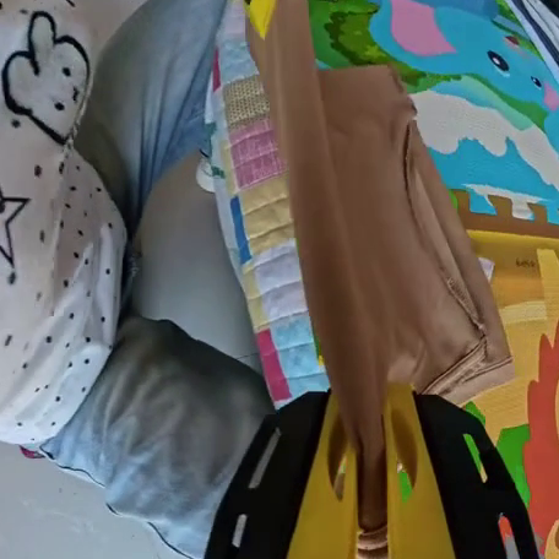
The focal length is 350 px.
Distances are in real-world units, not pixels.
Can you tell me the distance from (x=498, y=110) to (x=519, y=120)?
0.050m

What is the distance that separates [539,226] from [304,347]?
39.5cm

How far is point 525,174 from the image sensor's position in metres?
0.450

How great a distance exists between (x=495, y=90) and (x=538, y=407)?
20.89 inches

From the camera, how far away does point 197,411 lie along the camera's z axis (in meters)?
0.446

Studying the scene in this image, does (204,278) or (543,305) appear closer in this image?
(543,305)

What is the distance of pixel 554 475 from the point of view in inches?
12.19

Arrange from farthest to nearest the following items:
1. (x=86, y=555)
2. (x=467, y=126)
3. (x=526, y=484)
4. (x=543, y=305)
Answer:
(x=86, y=555)
(x=467, y=126)
(x=543, y=305)
(x=526, y=484)

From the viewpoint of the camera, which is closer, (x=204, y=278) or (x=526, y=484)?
(x=526, y=484)

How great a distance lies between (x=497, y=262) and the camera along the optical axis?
0.386 meters

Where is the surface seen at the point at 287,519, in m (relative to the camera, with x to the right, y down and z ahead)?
(-0.001, 0.049, 0.061)

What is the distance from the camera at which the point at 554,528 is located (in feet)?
0.927

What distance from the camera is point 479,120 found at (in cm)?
45.9

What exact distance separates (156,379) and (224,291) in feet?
1.820

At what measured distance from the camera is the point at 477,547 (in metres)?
0.045

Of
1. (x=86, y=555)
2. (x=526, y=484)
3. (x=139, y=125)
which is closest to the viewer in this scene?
(x=526, y=484)

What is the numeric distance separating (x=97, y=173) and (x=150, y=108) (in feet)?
0.422

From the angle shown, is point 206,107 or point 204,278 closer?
point 206,107

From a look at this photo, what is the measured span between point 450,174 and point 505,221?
10.1cm

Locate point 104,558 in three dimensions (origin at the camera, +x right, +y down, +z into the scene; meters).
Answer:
(-0.631, 0.799, 0.817)

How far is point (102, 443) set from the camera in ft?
1.313

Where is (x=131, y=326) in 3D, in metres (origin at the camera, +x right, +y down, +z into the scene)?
(-0.217, 0.057, 0.497)

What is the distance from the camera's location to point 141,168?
0.561 meters
